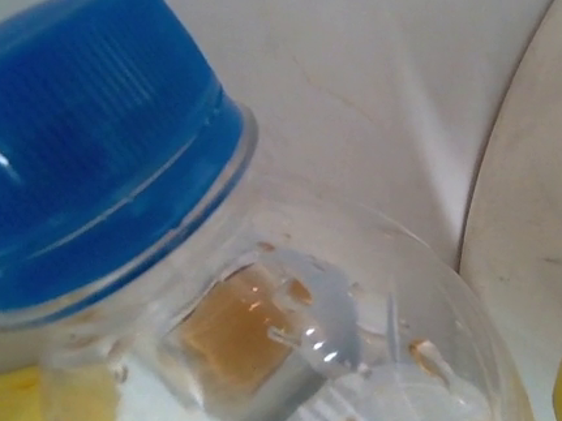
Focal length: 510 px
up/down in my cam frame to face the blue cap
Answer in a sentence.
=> It has to go up to point at the blue cap.
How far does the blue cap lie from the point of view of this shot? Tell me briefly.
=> 6.4 centimeters from the camera.
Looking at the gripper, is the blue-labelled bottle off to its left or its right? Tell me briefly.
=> Left.
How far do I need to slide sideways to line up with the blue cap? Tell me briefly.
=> 3.3 centimeters left.
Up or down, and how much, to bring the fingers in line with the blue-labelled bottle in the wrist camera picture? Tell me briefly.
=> A correction of 1.6 centimeters up.
